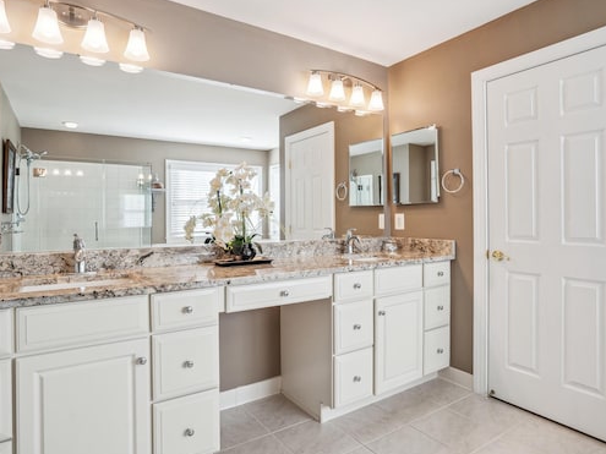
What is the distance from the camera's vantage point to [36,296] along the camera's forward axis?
4.12 feet

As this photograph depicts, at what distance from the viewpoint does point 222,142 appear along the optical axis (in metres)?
2.26

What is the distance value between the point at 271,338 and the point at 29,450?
4.68ft

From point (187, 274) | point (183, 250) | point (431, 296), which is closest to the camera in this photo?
point (187, 274)

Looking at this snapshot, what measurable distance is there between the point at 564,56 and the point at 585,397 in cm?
182

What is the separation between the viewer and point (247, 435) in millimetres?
2012

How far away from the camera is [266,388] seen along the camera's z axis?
2.45 m

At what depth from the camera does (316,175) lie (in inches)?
106

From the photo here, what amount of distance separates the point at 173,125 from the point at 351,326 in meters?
1.56

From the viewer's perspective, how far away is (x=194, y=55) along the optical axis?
83.5 inches

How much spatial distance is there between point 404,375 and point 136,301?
172 cm

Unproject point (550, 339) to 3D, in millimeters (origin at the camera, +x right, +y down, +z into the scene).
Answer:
(1400, 637, 2207)

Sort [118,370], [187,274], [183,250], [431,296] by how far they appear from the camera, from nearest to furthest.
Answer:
[118,370] < [187,274] < [183,250] < [431,296]

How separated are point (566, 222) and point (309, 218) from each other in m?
1.50

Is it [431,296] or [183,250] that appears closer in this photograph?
[183,250]

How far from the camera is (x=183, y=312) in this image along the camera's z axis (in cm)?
156

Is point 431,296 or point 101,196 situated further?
point 431,296

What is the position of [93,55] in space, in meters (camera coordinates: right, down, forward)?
(-1.08, -0.89, 1.83)

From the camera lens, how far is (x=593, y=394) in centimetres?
204

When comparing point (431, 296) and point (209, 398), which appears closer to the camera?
point (209, 398)

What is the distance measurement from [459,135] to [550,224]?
815mm

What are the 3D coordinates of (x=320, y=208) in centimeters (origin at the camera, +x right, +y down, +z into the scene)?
(12, -14, 272)

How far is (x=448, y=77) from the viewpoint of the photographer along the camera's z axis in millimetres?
2656
